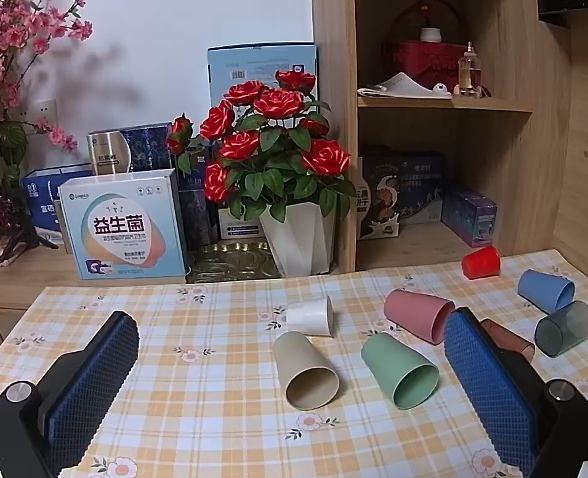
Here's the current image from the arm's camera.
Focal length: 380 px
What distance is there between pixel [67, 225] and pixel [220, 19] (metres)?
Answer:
0.651
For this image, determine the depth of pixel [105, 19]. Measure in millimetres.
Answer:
829
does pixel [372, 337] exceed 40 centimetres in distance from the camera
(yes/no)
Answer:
Yes
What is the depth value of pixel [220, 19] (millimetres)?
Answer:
870
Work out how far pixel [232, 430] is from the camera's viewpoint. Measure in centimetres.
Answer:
42.9
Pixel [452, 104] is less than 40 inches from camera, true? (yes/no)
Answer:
Yes
